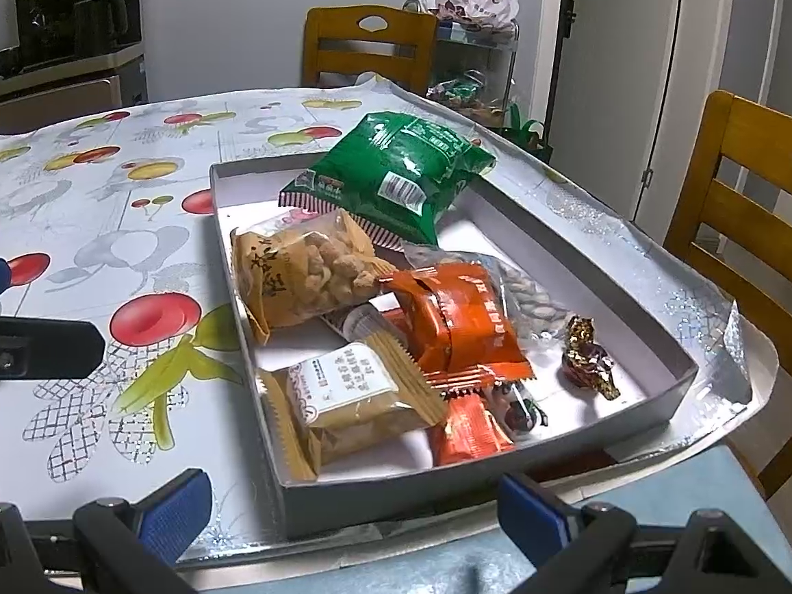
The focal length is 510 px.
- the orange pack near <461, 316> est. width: 4.4 cm.
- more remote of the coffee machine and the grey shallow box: The coffee machine.
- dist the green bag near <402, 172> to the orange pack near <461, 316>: 12.9 cm.
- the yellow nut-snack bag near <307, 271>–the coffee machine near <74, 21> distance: 144.7 cm.
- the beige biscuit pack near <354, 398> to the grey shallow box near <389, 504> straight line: 4.2 cm.
